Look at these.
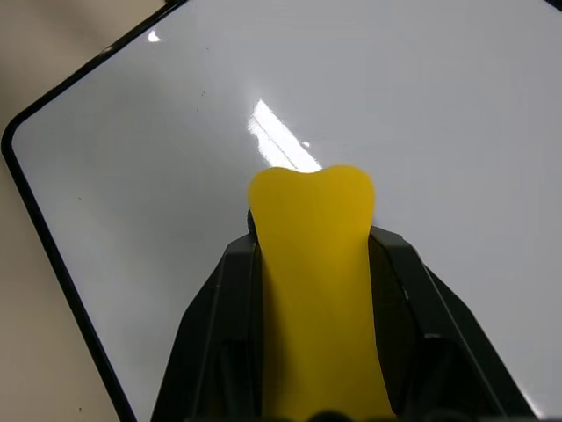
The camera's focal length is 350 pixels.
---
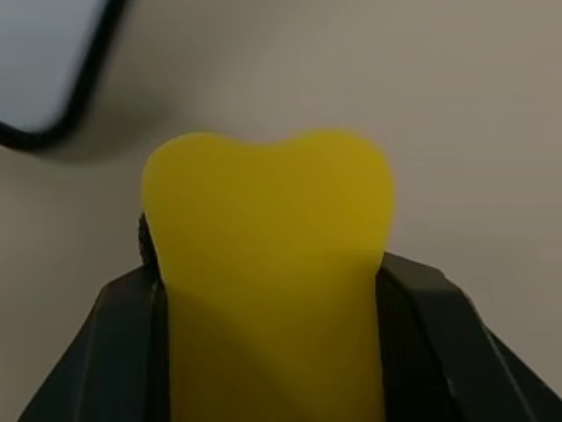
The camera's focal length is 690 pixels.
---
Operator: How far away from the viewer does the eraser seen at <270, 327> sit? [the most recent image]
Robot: I'd estimate 8.5 centimetres.
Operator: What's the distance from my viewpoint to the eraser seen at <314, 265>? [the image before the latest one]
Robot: 8.8 centimetres or so.
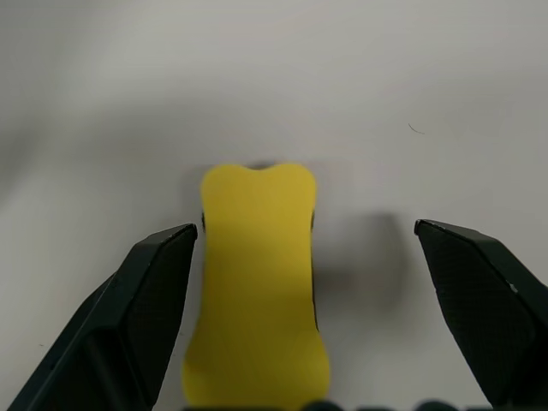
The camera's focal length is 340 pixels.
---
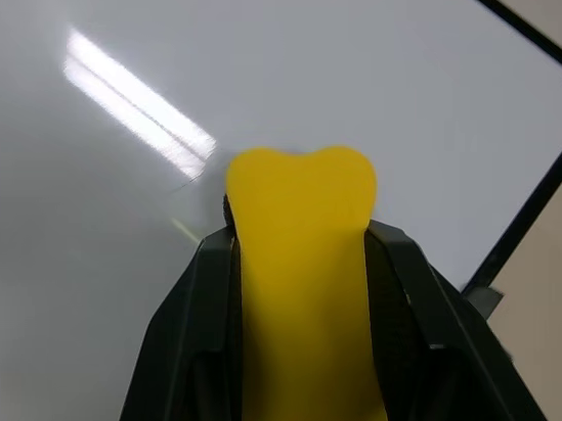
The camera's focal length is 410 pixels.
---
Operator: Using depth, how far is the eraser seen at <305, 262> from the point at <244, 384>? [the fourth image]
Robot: It comes to 2.8 centimetres.
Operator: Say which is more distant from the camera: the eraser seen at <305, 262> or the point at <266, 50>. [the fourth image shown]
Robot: The point at <266, 50> is deeper.
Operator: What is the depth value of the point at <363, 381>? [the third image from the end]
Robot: About 8.5 centimetres.
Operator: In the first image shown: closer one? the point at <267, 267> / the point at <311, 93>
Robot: The point at <267, 267>, I think.
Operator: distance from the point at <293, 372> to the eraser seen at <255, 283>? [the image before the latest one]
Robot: 2.4 centimetres
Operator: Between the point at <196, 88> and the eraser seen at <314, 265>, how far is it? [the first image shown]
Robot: ~8.2 centimetres
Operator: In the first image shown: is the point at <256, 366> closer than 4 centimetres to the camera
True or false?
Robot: False
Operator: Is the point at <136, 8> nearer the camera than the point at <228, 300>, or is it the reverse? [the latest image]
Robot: The point at <228, 300>, by the look of it.
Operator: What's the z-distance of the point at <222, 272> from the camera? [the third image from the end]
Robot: I'd estimate 8.7 centimetres.
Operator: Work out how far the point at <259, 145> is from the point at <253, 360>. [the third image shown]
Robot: The distance is about 6.9 centimetres.
